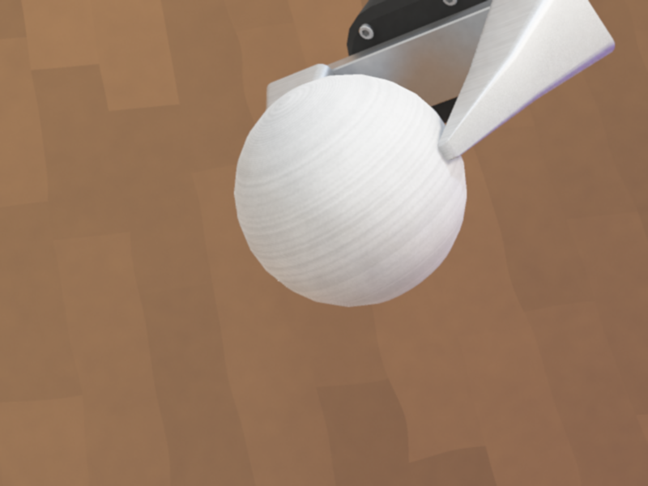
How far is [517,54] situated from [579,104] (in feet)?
4.093

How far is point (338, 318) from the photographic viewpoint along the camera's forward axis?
1.672 m

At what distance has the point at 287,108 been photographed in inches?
23.60

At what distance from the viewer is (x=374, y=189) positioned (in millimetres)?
584

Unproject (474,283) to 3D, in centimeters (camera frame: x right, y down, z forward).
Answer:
(12.0, 3.2, 170.3)

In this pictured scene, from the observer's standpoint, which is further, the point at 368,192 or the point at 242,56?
the point at 242,56

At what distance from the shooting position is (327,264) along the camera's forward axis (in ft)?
1.940

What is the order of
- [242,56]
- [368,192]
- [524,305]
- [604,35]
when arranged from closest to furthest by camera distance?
1. [368,192]
2. [604,35]
3. [524,305]
4. [242,56]

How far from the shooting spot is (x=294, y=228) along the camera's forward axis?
1.933 feet

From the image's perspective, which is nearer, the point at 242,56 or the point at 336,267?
the point at 336,267

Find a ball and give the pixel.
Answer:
[349, 190]

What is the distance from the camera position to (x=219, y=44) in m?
1.866

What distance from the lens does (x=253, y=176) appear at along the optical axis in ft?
1.960

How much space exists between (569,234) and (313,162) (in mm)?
1174

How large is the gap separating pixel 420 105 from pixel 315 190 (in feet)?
0.140

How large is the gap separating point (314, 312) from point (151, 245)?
0.145 m

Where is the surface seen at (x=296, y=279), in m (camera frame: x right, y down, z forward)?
(-0.008, 0.010, 0.601)

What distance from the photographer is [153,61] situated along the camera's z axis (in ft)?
6.064
